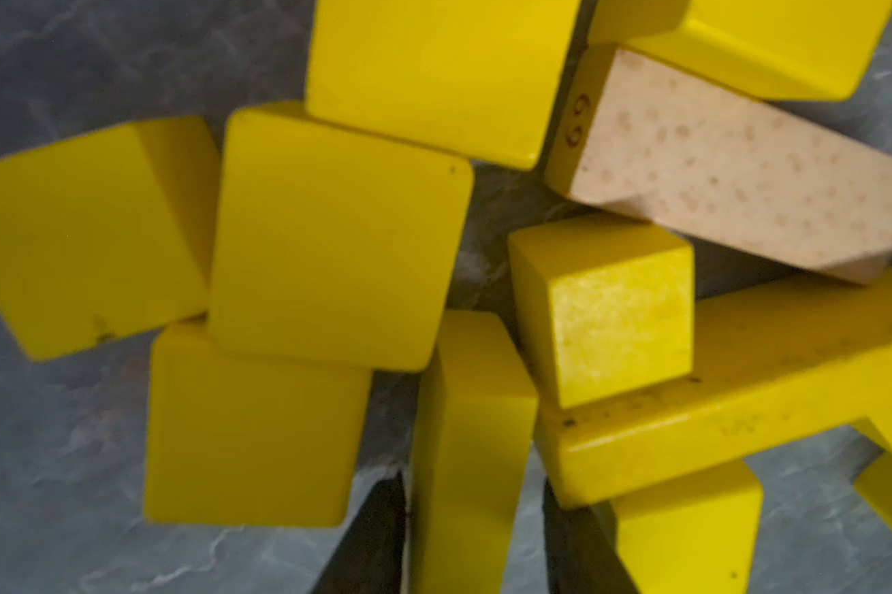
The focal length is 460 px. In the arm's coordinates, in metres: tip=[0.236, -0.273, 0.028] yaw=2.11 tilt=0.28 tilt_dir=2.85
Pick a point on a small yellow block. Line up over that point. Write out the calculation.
Small yellow block: pixel (601, 269)
Spot straight below the gripper: (464, 504)
Error right in the image ~ 0.020 m
Error up in the image ~ 0.051 m
Image right, in the arm's axes = (cos(yaw), sin(yaw)) = (cos(2.11), sin(2.11)) = (-0.513, 0.858)
Image up, in the arm's axes = (-sin(yaw), cos(yaw)) = (-0.858, -0.513)
Move = error right * image right + error up * image up = 0.020 * (-0.513, 0.858) + 0.051 * (-0.858, -0.513) = (-0.054, -0.009) m
Target = tip + move = (0.236, -0.273) + (-0.054, -0.009) = (0.182, -0.282) m
Length of the move = sqrt((-0.054)**2 + (-0.009)**2) = 0.055 m
Lined up before moving (within 0.02 m)? 0.055 >= 0.02, so no
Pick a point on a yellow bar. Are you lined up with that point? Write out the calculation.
Yellow bar: pixel (809, 348)
Spot straight below the gripper: (464, 504)
Error right in the image ~ 0.062 m
Error up in the image ~ 0.034 m
Image right, in the arm's axes = (cos(yaw), sin(yaw)) = (cos(2.11), sin(2.11)) = (-0.513, 0.858)
Image up, in the arm's axes = (-sin(yaw), cos(yaw)) = (-0.858, -0.513)
Move = error right * image right + error up * image up = 0.062 * (-0.513, 0.858) + 0.034 * (-0.858, -0.513) = (-0.061, 0.036) m
Target = tip + move = (0.236, -0.273) + (-0.061, 0.036) = (0.175, -0.237) m
Length of the move = sqrt((-0.061)**2 + 0.036**2) = 0.071 m
Lined up (within 0.02 m)? 0.071 >= 0.02, so no
